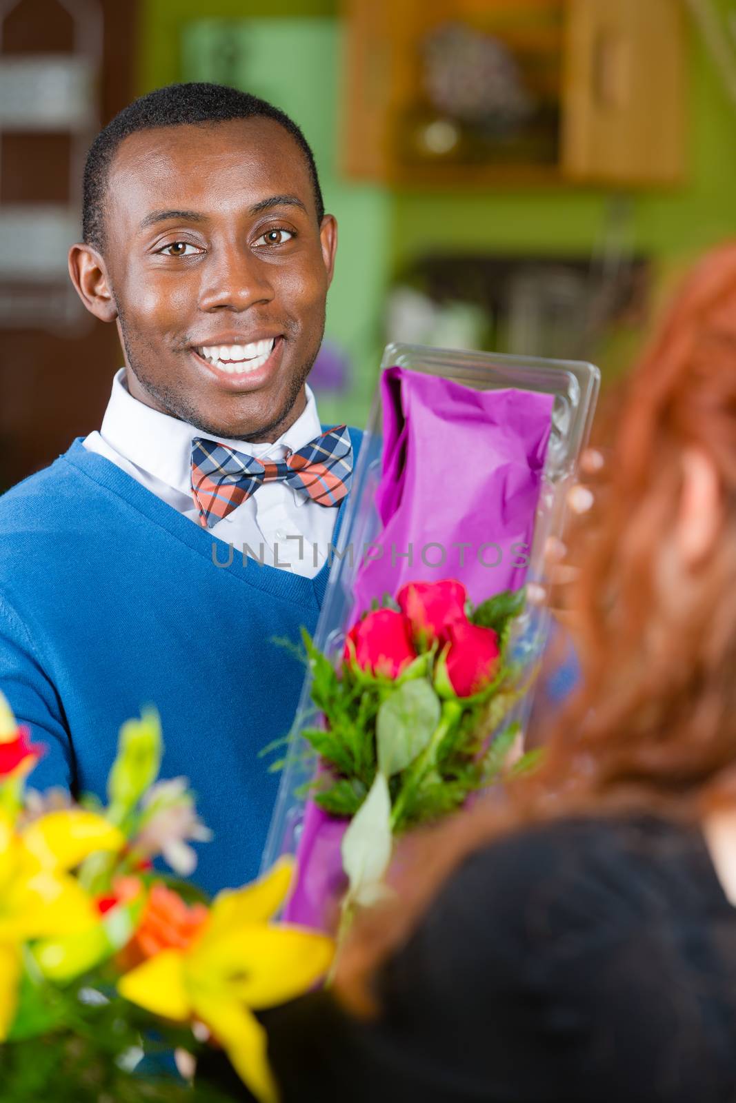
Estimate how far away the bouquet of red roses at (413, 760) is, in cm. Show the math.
Edge pixels: (384, 599), (361, 903)
True size ≈ 16.6 cm
Size in the image = √((384 - 361)² + (903 - 599)²) = 305 px
Focal length ≈ 3080 px
Depth = focal length · true size / size in the image = 3080 · 16.6 / 305 = 167.6 cm
